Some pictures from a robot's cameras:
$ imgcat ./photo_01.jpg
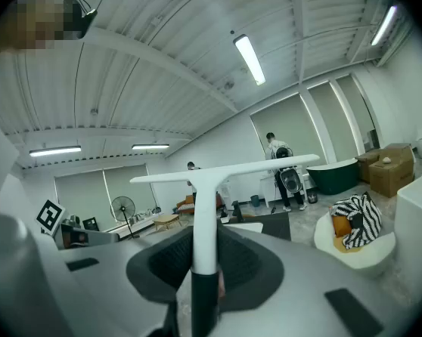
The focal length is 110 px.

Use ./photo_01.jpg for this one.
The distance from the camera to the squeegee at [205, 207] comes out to 0.10 m.
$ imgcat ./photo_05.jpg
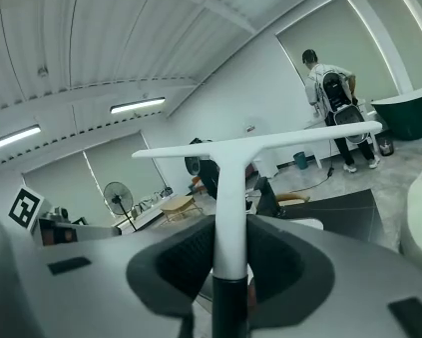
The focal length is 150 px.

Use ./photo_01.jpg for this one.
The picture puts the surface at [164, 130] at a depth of 3.07 m.
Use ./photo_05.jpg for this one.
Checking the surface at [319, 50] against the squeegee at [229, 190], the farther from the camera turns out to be the surface at [319, 50].
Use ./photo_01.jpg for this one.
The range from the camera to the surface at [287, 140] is 2.67 m.
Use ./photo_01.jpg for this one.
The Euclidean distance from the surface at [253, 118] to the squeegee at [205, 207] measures 3.56 m.
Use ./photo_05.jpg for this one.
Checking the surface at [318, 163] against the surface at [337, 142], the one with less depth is the surface at [337, 142].
